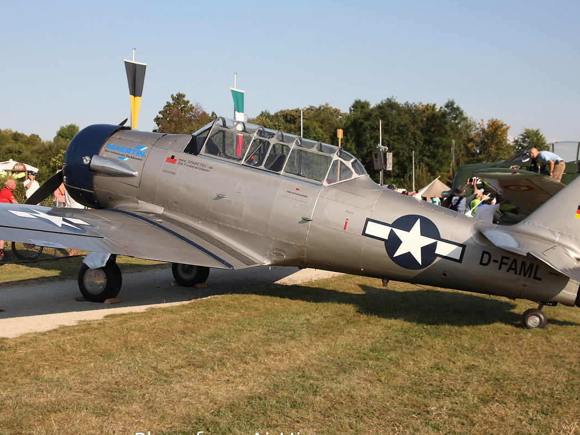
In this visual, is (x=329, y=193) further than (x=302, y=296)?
No

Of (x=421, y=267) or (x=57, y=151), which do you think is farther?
(x=57, y=151)

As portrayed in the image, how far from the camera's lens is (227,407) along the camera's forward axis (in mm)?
4089

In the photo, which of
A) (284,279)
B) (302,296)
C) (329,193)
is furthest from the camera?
(284,279)

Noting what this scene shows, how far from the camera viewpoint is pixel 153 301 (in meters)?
7.96

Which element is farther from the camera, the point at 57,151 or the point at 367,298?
the point at 57,151

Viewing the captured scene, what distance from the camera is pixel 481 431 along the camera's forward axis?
12.9ft

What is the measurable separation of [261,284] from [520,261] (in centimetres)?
470

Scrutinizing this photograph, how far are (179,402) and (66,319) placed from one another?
10.4 ft

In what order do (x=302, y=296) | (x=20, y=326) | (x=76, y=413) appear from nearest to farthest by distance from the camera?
1. (x=76, y=413)
2. (x=20, y=326)
3. (x=302, y=296)

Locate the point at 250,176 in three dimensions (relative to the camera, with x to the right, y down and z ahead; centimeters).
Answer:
(-61, -63, 772)

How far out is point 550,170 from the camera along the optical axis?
32.8ft

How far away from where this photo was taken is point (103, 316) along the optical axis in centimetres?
683

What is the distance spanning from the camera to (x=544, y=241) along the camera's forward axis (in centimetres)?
661

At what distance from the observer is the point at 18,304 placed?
7.32m

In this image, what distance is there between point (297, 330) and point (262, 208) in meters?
1.97

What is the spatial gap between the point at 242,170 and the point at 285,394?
13.5ft

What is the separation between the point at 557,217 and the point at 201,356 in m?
4.79

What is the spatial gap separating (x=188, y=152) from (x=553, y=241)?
5422 millimetres

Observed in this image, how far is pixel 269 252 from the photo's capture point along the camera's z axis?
7.58 metres

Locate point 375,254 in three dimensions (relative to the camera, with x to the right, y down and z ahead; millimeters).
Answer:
(1160, 499, 7030)

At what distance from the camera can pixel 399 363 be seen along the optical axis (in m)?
5.39

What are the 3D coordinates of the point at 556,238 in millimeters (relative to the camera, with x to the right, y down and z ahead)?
(3354, 266, 6626)
